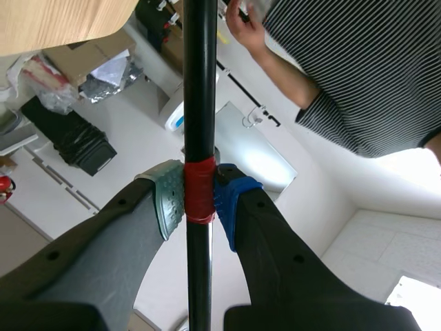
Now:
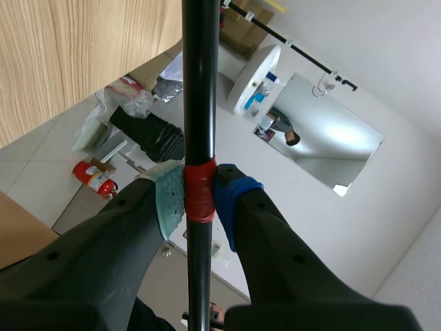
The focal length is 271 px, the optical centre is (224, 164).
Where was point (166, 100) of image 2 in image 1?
[93, 100]
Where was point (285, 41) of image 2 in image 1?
[223, 68]
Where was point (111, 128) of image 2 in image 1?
[21, 118]
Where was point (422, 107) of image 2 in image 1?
[329, 152]
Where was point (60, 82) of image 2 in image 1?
out of view
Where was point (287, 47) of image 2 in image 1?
[224, 75]
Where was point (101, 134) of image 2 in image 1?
[5, 123]
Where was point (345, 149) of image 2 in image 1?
[264, 180]
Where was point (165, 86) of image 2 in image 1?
[95, 86]
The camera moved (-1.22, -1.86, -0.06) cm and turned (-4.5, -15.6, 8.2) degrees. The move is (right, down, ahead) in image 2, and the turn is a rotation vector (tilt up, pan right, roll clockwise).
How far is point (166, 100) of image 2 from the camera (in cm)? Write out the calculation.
Match in image 1: (93, 100)
Lens distortion: small
Corrected for the turn = (93, 100) rotated by (4.5, 15.6, -8.2) degrees = (165, 97)
Disparity in y = 97 − 100 = -3 px, too small to triangulate
Depth ≈ 190.4 cm
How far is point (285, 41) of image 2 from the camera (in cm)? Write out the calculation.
Match in image 1: (223, 68)
Lens distortion: small
Corrected for the turn = (223, 68) rotated by (4.5, 15.6, -8.2) degrees = (283, 36)
Disparity in y = 36 − 41 = -5 px, too small to triangulate
Depth ≈ 139.7 cm
